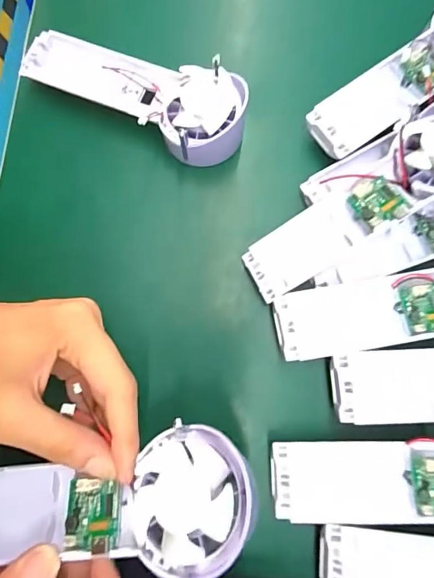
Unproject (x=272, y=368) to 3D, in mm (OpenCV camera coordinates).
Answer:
(38, 52, 289)

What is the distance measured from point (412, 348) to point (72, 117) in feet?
0.956

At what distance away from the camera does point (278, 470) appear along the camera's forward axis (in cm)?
26.2

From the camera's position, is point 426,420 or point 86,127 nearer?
point 426,420

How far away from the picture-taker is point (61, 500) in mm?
236

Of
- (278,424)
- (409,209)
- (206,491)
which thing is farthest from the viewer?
(278,424)

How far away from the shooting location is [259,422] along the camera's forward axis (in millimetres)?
283

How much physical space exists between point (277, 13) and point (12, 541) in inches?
34.41

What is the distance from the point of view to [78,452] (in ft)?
0.698

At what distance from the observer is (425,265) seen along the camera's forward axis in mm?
272

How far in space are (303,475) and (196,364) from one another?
0.095 m

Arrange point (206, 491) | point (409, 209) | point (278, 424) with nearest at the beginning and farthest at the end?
point (206, 491), point (409, 209), point (278, 424)

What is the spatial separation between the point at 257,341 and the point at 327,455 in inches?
3.15

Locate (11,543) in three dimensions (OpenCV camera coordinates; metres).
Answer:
(-0.107, 0.130, 0.228)

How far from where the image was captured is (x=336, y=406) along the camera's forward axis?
267mm

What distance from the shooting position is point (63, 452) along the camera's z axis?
0.211m

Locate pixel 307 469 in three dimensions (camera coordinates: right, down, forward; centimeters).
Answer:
(5.4, 10.4, 25.8)

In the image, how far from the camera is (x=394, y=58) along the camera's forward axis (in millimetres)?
285

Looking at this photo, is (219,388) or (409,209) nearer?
(409,209)

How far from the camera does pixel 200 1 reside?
75.8 cm

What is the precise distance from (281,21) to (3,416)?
0.841 meters

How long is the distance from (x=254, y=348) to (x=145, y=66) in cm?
22.1
